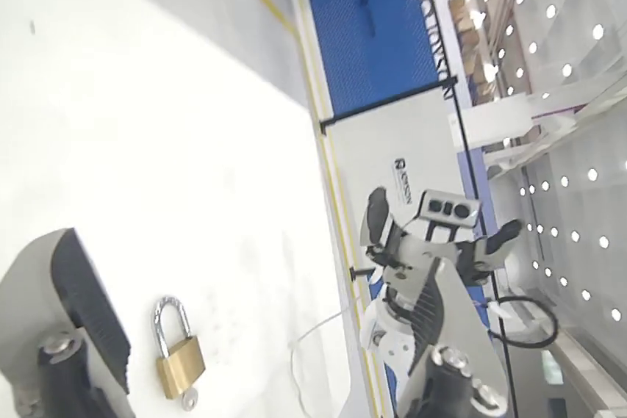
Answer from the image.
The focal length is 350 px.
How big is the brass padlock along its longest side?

4.0 in

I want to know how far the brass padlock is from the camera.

11.1 in

